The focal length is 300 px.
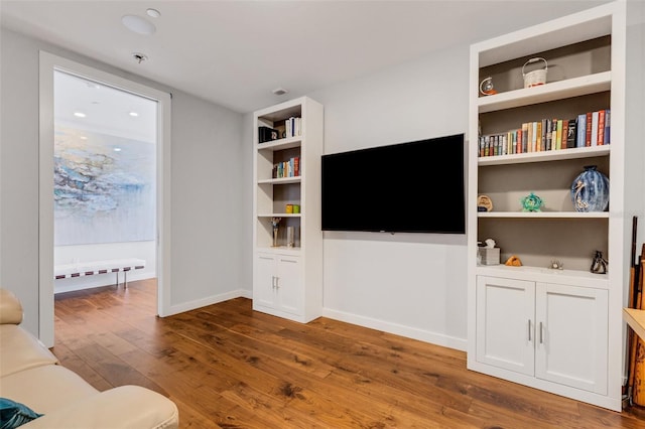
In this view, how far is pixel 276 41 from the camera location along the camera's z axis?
102 inches

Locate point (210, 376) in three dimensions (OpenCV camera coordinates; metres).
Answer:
(-0.83, 1.20, 2.20)

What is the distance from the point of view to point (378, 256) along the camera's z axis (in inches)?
122

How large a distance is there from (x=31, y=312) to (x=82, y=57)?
2369 millimetres

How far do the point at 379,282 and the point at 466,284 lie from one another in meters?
0.83

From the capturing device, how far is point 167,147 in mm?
3518

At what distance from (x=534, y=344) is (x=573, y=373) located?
25cm

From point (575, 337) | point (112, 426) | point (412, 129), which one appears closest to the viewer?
point (112, 426)

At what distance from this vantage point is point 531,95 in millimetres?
2109

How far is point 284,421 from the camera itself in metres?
1.72

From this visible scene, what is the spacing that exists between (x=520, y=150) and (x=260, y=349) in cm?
267

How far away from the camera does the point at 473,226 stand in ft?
7.53

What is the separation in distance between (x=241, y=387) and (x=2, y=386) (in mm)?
1239

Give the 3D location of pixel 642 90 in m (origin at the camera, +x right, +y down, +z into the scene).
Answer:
(2.20, -0.86, 2.04)

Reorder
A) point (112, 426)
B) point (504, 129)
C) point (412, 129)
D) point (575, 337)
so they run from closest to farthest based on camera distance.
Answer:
point (112, 426) → point (575, 337) → point (504, 129) → point (412, 129)

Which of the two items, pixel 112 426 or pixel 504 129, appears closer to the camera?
pixel 112 426

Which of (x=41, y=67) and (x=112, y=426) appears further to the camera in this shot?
(x=41, y=67)

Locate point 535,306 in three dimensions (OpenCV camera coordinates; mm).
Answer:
(1481, 641, 2062)

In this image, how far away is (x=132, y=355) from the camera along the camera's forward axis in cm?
251

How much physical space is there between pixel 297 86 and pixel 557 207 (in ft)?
9.29

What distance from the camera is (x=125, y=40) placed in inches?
102

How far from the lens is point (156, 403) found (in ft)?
2.53

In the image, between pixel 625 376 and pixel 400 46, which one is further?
pixel 400 46
